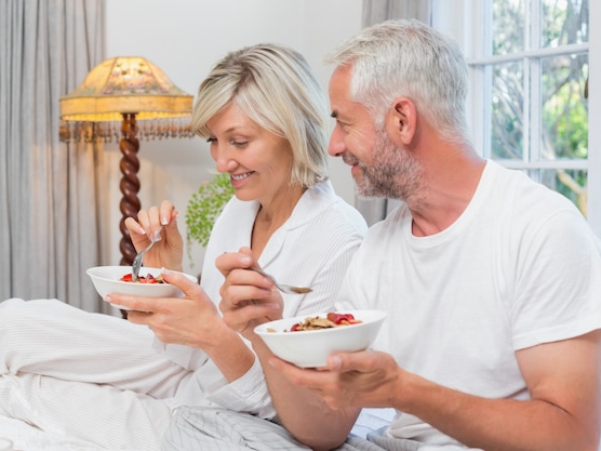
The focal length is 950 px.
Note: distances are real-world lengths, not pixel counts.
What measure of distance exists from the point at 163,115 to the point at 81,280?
3.04ft

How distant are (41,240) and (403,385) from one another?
3.40m

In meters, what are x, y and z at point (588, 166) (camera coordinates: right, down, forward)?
(1.00, -0.21, 3.29)

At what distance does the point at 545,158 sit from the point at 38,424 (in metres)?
2.26

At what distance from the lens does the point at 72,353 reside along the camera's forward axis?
218cm

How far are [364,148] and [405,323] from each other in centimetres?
33

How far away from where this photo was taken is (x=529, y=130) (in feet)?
11.9

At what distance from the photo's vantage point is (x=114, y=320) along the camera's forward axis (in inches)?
93.2

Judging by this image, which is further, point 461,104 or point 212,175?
point 212,175

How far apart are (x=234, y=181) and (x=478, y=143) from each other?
192cm

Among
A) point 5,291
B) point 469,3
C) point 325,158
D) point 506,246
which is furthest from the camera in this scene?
point 5,291

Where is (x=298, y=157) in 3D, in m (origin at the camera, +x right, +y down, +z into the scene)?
(0.00, -0.16, 2.16)

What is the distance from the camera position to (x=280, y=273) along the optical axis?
6.90ft

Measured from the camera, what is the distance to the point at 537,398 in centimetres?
148

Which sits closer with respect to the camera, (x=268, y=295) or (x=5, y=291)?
(x=268, y=295)

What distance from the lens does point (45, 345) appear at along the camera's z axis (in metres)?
2.18

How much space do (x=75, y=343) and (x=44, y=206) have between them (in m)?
2.42

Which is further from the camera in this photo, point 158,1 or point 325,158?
point 158,1

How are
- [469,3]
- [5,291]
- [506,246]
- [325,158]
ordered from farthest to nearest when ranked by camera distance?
[5,291] → [469,3] → [325,158] → [506,246]

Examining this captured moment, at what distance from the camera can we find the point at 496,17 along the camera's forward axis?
3799mm

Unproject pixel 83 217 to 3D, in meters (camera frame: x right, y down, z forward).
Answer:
(-1.04, -0.04, 4.57)

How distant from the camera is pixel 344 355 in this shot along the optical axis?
128cm

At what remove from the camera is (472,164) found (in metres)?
1.69
